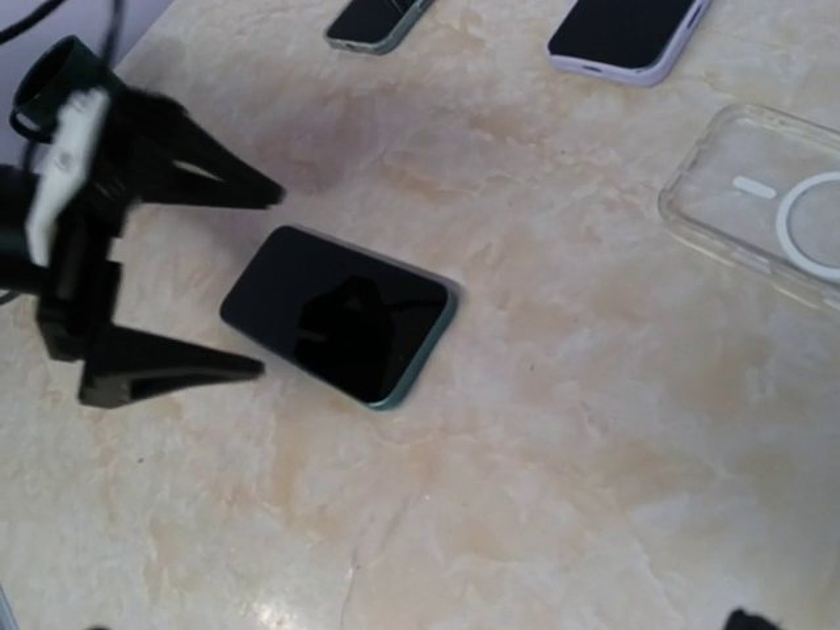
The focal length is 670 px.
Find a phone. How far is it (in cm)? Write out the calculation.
Pixel: (357, 318)
Endpoints: (305, 369), (369, 253)
Size in pixels = sqrt((369 - 305)**2 + (369 - 253)**2) = 132 px
Real size ~ 7.1 cm
Distance from the camera = focal length * real size / size in pixels = 670 * 7.1 / 132 = 36.0 cm
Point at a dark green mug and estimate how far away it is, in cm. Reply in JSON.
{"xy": [68, 68], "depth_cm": 53.7}
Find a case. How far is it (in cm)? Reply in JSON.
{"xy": [763, 160], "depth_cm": 28.3}
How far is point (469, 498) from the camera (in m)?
0.280
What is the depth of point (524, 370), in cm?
29.5
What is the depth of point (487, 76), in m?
0.392
